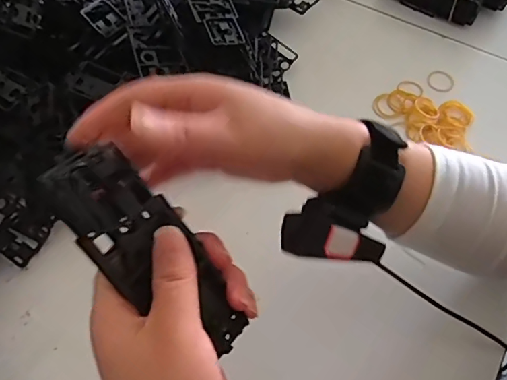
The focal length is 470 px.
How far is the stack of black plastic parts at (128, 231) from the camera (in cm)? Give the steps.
Opposite edges: (62, 155), (228, 353)
Actual span ≈ 13.2 cm
Span in the image = √((228 − 62)² + (353 − 155)²) = 258 px
Depth = focal length × actual span / span in the image = 470 × 13.2 / 258 = 24.0 cm
